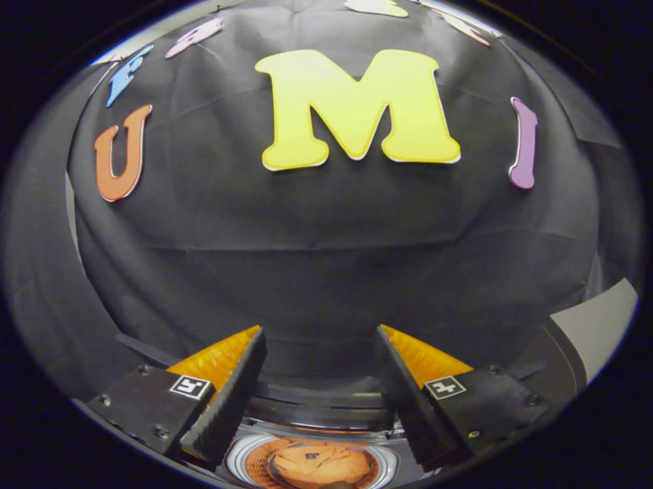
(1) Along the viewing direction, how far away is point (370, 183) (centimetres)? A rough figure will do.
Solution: 36 cm or so.
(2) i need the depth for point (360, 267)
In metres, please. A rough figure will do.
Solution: About 0.43 m.
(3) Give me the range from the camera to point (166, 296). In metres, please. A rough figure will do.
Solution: 0.51 m, roughly.
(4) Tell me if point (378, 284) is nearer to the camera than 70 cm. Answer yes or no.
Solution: yes
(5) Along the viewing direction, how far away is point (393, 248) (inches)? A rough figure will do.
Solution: About 16 in from the camera.
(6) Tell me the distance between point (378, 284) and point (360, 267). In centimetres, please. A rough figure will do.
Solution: Approximately 6 cm.
